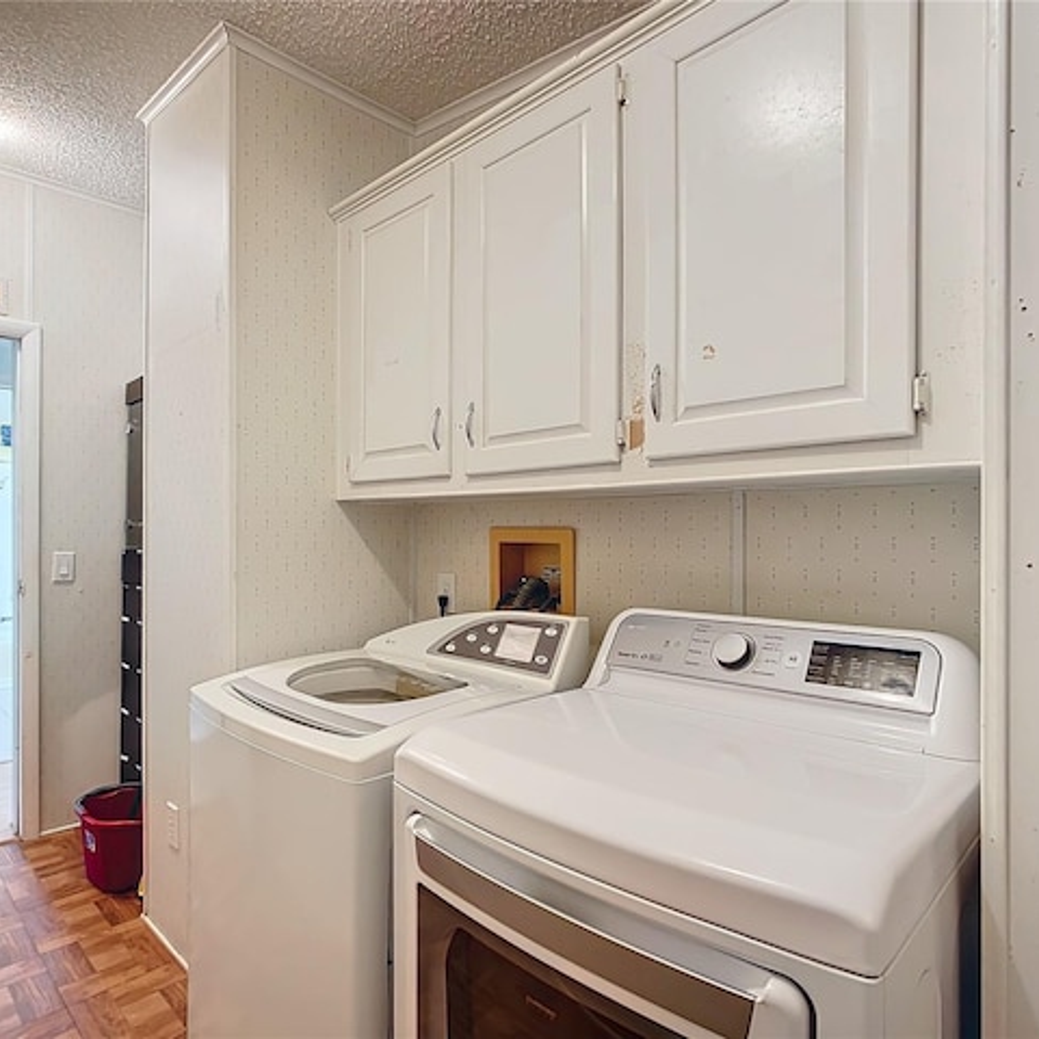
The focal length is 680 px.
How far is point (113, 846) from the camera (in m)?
2.330
